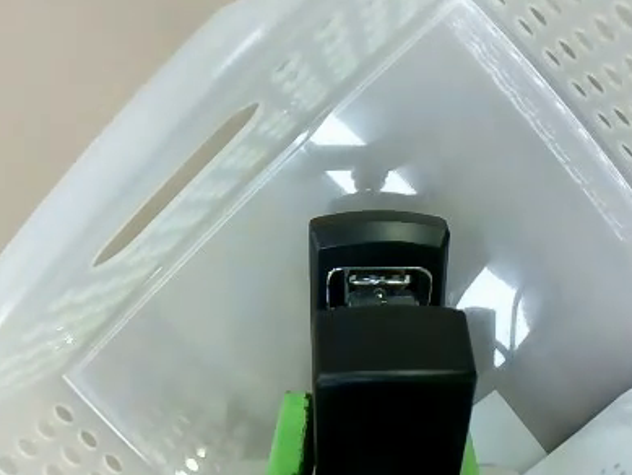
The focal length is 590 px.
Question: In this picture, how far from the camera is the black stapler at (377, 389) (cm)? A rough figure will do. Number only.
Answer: 10

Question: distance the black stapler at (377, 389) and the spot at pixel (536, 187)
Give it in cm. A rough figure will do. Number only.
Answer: 10

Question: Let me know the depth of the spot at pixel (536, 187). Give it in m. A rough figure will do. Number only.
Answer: 0.17

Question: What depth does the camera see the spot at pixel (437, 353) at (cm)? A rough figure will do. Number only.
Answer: 10

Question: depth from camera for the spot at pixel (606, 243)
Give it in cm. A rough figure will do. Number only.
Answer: 16

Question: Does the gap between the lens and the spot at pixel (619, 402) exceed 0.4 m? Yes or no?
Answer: No.

